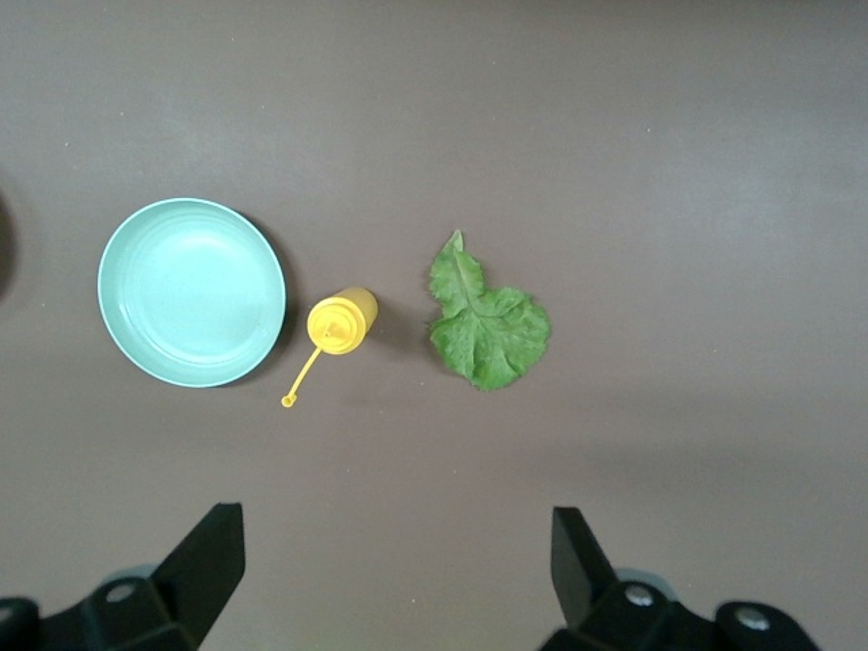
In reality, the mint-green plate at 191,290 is 0.20 meters wide.
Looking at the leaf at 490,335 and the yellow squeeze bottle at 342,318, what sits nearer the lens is the yellow squeeze bottle.
